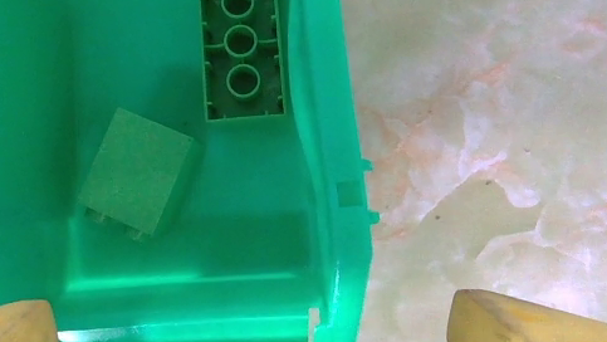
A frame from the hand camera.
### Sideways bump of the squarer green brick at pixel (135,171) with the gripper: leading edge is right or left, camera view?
Left.

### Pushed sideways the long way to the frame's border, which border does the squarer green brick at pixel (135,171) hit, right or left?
Right.

